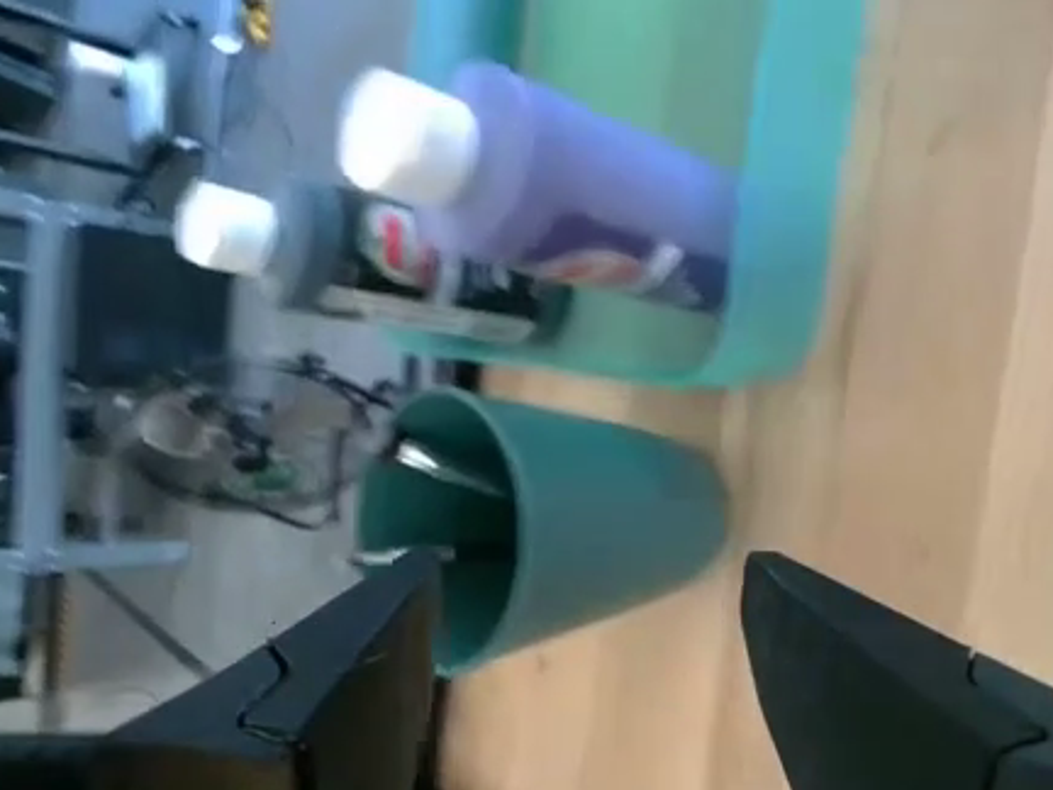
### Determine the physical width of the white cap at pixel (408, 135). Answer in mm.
35 millimetres

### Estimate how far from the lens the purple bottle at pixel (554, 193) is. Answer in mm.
199 millimetres

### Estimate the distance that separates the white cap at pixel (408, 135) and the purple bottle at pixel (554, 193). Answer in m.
0.039 metres

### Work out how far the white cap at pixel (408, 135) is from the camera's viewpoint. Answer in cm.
18.3 centimetres

